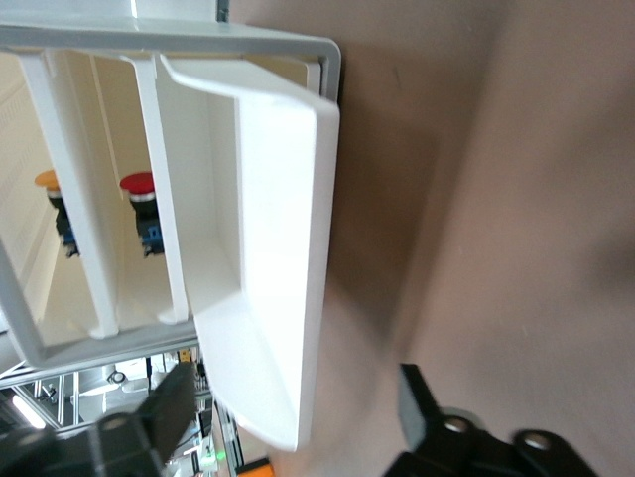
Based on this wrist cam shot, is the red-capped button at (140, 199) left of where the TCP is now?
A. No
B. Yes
B. Yes

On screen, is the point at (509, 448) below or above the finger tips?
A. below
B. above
A. below

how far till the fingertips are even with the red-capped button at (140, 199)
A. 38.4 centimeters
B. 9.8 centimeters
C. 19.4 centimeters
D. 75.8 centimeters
C. 19.4 centimeters

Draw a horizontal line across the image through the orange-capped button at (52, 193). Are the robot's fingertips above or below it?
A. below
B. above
A. below

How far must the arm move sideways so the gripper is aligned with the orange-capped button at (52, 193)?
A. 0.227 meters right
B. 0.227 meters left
B. 0.227 meters left

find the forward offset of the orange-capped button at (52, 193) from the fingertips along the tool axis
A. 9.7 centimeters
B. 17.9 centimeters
B. 17.9 centimeters

